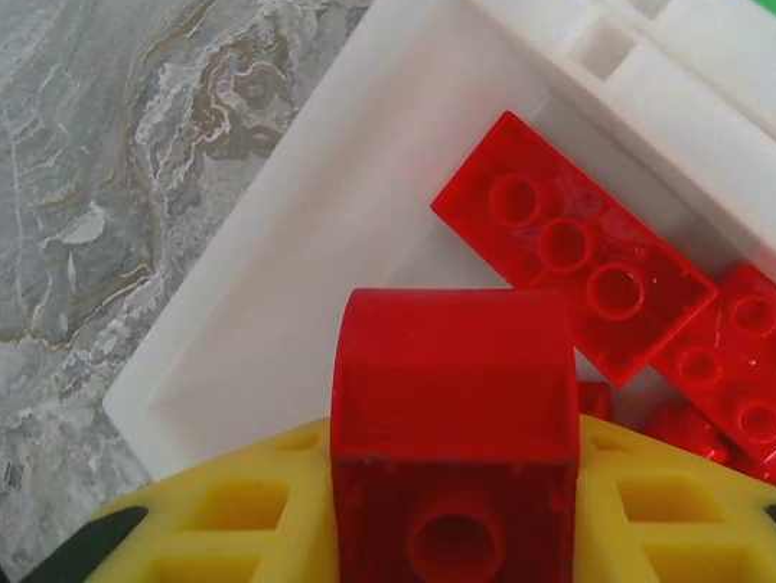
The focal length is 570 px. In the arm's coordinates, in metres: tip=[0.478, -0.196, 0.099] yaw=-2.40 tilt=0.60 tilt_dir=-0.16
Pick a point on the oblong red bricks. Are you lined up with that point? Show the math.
Oblong red bricks: pixel (574, 246)
Where the gripper would land if lowered vertically: (451, 450)
Offset right in the image ≈ 0.011 m
Offset up in the image ≈ 0.033 m
Image right, in the arm's axes = (cos(yaw), sin(yaw)) = (cos(-2.40), sin(-2.40)) = (-0.737, -0.675)
Image up, in the arm's axes = (-sin(yaw), cos(yaw)) = (0.675, -0.737)
Move = offset right × image right + offset up × image up = 0.011 × (-0.737, -0.675) + 0.033 × (0.675, -0.737) = (0.014, -0.032) m
Goal = tip + move = (0.478, -0.196) + (0.014, -0.032) = (0.492, -0.228) m
Distance to move = √(0.014² + (-0.032)²) = 0.035 m
Lined up (within 0.02 m)? 0.035 ≥ 0.02, so no
